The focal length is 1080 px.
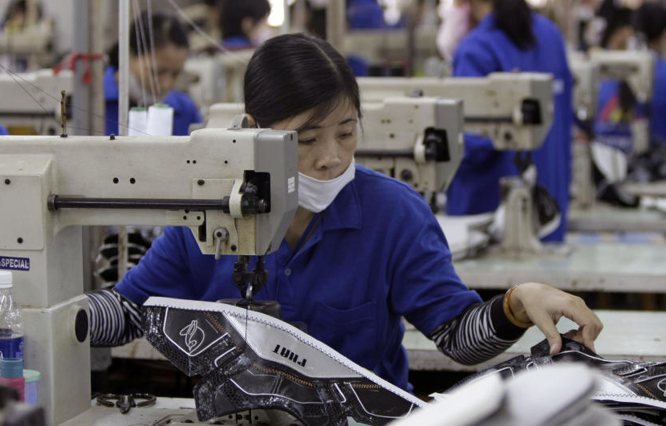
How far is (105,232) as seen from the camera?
106 inches

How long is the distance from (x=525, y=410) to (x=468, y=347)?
890 millimetres

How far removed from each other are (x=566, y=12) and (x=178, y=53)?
27.3 ft

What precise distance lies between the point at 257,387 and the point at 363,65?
407cm

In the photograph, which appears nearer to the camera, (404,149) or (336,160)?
(336,160)

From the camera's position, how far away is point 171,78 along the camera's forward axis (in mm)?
3764

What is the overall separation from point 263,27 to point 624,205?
412 cm

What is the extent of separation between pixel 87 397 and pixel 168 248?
0.34m

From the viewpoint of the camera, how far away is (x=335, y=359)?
67.9 inches

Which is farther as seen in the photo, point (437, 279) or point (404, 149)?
point (404, 149)

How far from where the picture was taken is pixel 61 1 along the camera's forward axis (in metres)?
9.74

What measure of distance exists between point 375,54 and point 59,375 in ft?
18.4

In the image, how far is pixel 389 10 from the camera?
10.3 metres

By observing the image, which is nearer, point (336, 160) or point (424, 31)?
point (336, 160)

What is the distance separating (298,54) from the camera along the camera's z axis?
6.33 feet

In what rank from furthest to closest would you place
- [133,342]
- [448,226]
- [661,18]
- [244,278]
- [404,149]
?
[661,18], [448,226], [404,149], [133,342], [244,278]

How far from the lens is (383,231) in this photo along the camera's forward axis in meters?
2.02

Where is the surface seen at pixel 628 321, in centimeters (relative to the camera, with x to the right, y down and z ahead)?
(70, 26, 253)

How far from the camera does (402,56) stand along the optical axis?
691 cm

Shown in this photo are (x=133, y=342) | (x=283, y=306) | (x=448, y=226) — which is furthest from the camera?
(x=448, y=226)

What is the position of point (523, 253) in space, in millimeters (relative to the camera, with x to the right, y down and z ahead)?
(613, 132, 3461)

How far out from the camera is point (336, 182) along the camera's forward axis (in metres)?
1.95

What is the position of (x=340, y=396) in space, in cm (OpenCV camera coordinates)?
(1, 29, 169)
